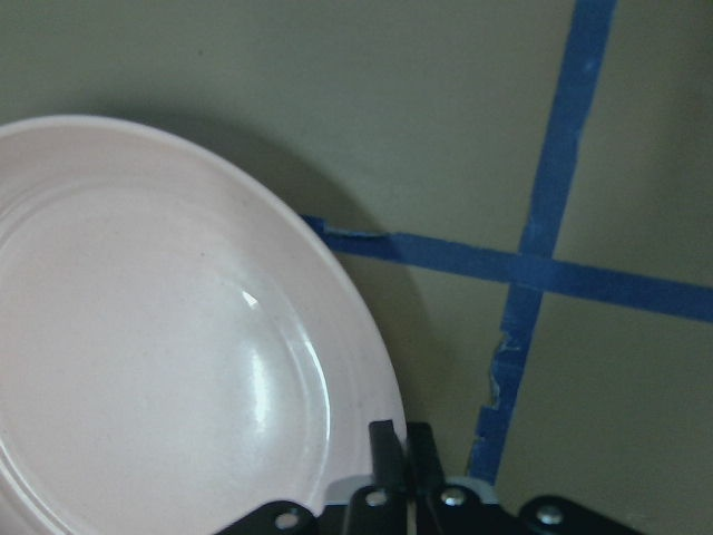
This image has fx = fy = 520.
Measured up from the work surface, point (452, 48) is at 0 centimeters.
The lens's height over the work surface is 16 centimeters.
